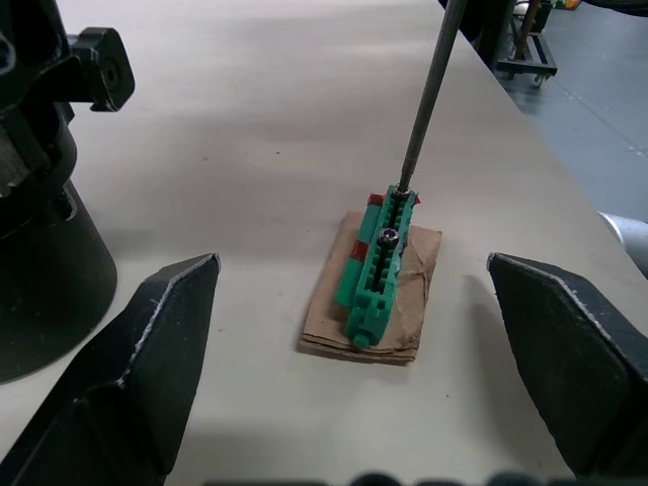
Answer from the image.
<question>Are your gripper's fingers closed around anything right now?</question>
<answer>No, the fingers are open with nothing held between them.</answer>
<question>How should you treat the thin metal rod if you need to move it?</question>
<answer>Grip it gently and avoid bending it.</answer>
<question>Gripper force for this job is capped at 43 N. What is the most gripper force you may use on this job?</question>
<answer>43 N.</answer>
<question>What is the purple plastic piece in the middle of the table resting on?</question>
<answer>It's green, and rests on brown cardboard.</answer>
<question>Does the tan rectangle at (418, 278) sit beyond the 190 mm mark from the camera?</question>
<answer>no</answer>
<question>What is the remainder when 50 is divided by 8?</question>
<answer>The remainder is 2.</answer>
